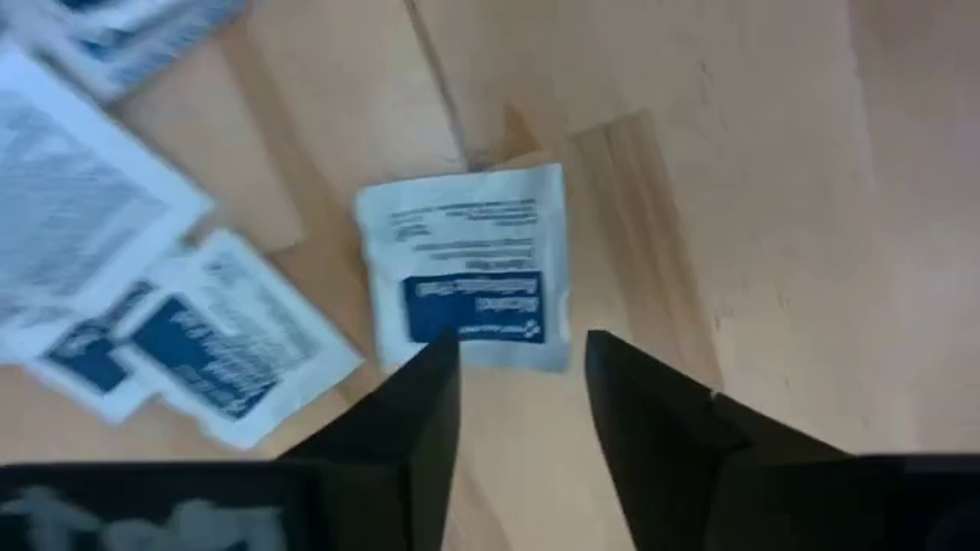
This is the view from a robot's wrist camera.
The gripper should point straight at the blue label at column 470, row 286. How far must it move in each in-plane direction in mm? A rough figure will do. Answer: 15 mm left / 9 mm up.
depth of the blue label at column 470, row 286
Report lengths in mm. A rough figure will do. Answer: About 127 mm.
